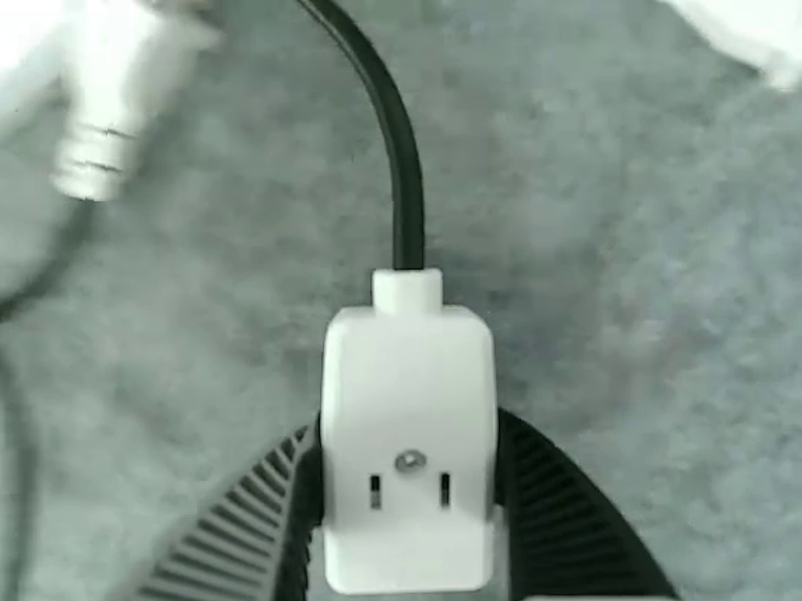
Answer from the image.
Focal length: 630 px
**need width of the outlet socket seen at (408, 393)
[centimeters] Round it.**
Somewhere near 3 centimeters.

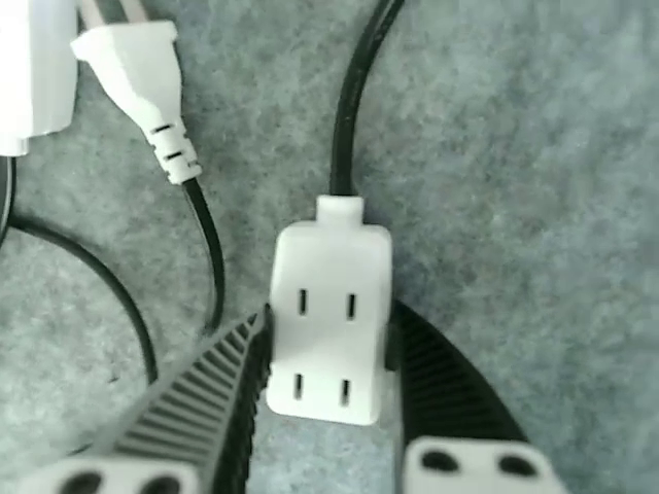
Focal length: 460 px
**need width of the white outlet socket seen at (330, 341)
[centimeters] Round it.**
Somewhere near 3 centimeters.

